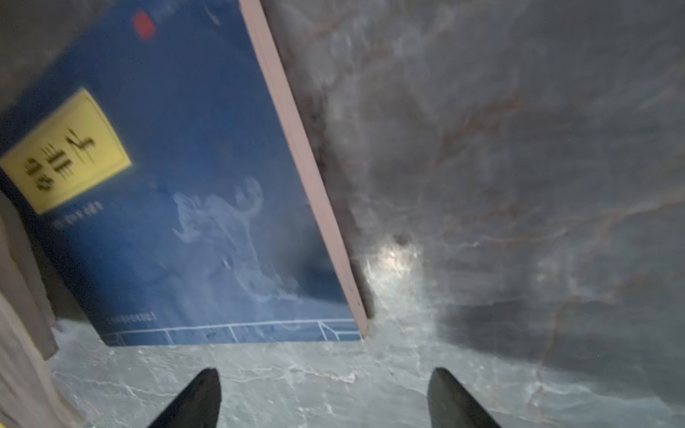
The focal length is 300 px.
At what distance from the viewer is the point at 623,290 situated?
86 mm

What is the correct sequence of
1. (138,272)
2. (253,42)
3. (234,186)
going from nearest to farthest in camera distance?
(253,42), (234,186), (138,272)

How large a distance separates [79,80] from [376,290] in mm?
138

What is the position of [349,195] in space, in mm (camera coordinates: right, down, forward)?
(2, -6, 103)

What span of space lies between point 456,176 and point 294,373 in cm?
11.5

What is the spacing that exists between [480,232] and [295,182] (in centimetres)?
5.9

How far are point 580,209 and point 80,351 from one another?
328 millimetres

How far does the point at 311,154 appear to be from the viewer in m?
0.10

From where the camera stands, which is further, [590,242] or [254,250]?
[254,250]

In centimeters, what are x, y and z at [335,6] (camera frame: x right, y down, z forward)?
(-0.2, -5.5, 8.5)

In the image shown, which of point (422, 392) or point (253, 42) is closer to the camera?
point (253, 42)

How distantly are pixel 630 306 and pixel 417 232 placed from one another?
0.06 m

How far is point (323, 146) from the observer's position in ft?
0.33

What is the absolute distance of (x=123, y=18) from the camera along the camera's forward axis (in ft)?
0.31

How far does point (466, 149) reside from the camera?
0.285 ft

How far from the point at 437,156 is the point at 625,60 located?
43 mm

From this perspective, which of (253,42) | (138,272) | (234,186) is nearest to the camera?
(253,42)

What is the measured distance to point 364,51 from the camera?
0.285 feet

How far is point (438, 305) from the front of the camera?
106mm

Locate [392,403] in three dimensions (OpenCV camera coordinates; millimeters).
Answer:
(21, 77, 129)

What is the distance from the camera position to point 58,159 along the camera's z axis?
0.430 feet

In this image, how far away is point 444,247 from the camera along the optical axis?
0.10 metres

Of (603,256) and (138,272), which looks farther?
(138,272)
